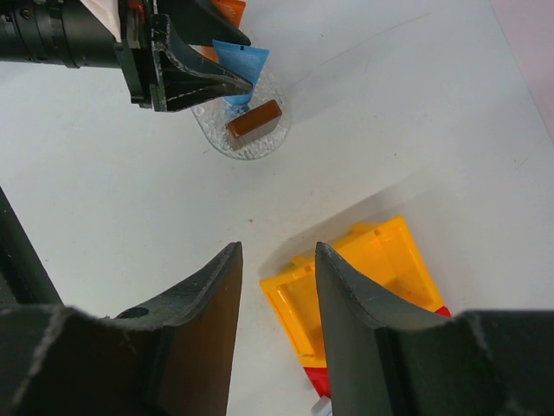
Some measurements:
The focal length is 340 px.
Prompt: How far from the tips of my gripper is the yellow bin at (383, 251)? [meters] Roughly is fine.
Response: Roughly 0.34 m

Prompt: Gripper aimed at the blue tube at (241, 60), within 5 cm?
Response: Yes

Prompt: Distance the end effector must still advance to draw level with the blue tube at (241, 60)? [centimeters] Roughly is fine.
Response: Roughly 20 cm

